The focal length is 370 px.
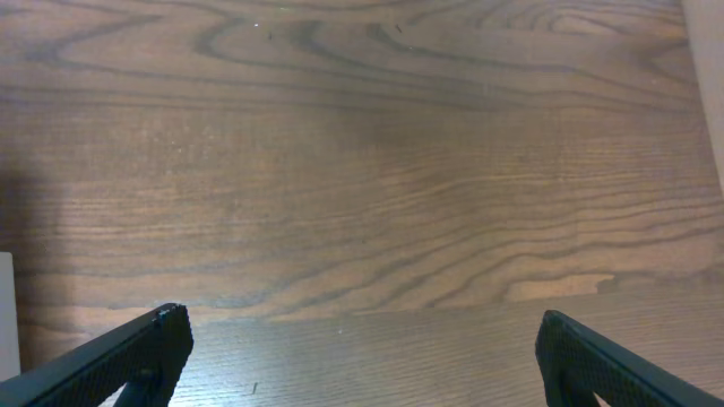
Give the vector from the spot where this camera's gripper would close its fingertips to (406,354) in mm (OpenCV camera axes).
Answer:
(43, 102, 233)

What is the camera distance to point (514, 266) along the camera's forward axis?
0.357 meters

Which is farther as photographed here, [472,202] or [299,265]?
[472,202]

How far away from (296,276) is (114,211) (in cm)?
16.5

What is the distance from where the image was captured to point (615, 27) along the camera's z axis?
0.425 meters

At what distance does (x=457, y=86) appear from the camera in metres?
0.381

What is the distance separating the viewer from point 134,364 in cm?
7.4

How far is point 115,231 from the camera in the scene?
0.310 metres

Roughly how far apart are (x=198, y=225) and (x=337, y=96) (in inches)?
6.95

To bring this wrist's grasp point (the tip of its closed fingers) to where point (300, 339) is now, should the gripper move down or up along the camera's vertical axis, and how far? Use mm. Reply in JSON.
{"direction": "down", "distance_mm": 85}

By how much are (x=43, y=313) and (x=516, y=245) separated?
0.417m

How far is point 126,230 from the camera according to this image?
0.311 m

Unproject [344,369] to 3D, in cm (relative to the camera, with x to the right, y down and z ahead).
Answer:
(-1.2, 14.6, 31.9)

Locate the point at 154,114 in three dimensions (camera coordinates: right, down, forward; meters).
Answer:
(-0.185, -0.079, 0.330)

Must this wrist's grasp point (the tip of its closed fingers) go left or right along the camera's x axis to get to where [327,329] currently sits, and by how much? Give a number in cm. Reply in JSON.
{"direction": "left", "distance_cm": 2.7}

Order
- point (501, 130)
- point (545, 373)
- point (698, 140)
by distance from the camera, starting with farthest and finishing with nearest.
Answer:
point (698, 140) → point (501, 130) → point (545, 373)

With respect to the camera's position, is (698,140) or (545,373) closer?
(545,373)

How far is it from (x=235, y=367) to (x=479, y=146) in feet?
1.004

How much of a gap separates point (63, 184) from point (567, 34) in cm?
52.9

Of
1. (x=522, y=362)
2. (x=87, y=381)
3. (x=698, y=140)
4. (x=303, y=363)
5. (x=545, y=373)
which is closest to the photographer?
(x=87, y=381)

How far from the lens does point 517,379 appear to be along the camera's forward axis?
0.339 m

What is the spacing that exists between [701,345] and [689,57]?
0.328 meters

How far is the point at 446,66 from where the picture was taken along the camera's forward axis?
0.383 meters

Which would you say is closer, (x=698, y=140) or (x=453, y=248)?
(x=453, y=248)

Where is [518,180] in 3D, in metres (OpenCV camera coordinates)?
(0.163, -0.022, 0.373)

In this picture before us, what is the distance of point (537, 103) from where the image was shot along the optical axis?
392 mm

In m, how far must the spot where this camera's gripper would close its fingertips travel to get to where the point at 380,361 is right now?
0.253
